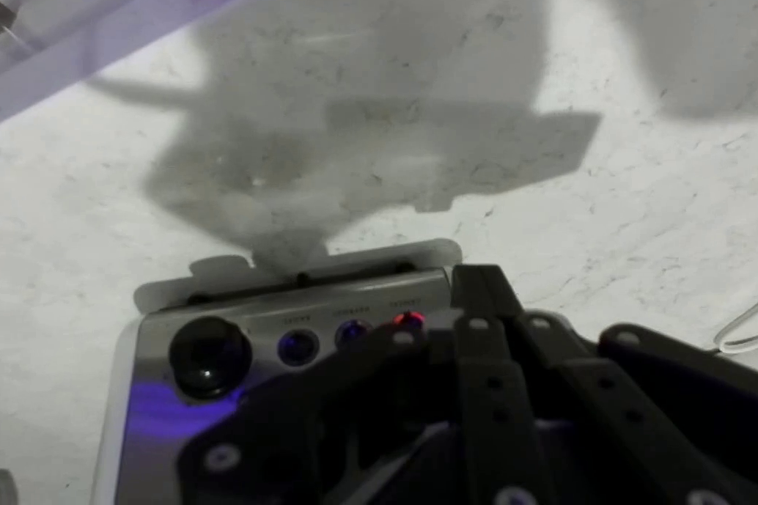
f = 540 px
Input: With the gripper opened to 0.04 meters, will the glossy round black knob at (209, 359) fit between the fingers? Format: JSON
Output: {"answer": true}
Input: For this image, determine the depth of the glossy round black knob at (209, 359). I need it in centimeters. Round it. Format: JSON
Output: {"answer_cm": 19}
